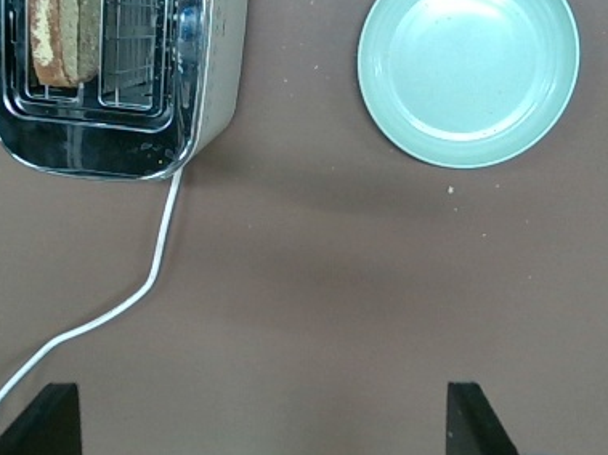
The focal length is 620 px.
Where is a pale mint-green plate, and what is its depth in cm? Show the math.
Location: (469, 40)
Opposite edges: (358, 57), (578, 57)
Size in the image = 578 - 358 = 220 px
True size ≈ 19.7 cm
Depth = focal length · true size / size in the image = 620 · 19.7 / 220 = 55.5 cm
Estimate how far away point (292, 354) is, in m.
0.661
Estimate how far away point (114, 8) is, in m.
0.443
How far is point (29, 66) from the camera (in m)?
0.421
